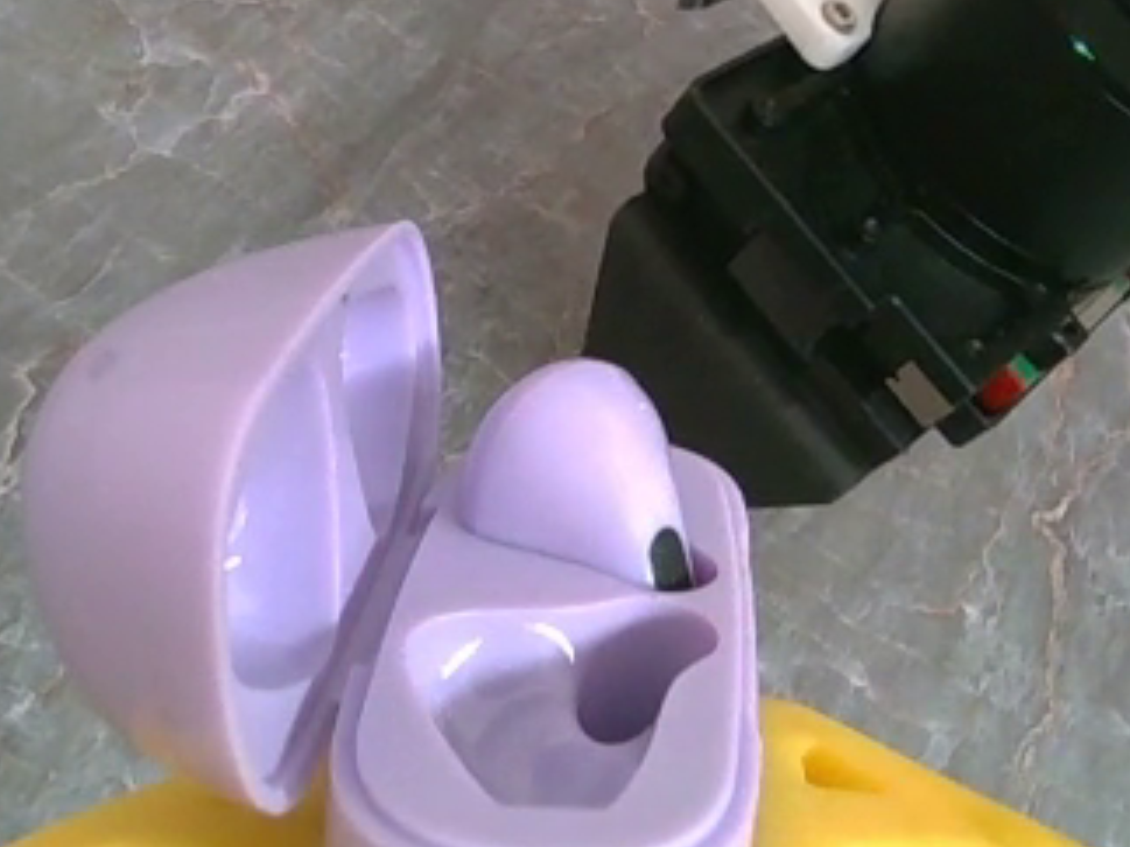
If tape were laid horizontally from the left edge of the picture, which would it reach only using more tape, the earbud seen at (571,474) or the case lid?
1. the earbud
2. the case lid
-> 1
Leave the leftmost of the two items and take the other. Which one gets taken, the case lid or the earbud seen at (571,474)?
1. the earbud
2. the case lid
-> 1
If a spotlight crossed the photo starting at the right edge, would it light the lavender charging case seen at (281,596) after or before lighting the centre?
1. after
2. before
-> 1
